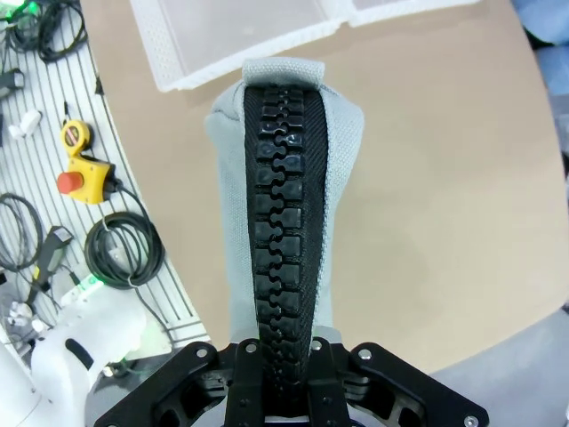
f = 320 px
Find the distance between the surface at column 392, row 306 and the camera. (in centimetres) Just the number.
42.2
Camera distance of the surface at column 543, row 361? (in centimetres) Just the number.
140.6
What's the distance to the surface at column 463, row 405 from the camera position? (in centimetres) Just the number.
7.5
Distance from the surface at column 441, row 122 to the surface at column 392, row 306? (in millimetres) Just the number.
254
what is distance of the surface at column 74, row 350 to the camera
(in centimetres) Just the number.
39.0
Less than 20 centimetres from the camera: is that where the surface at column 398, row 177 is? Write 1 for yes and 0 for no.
0
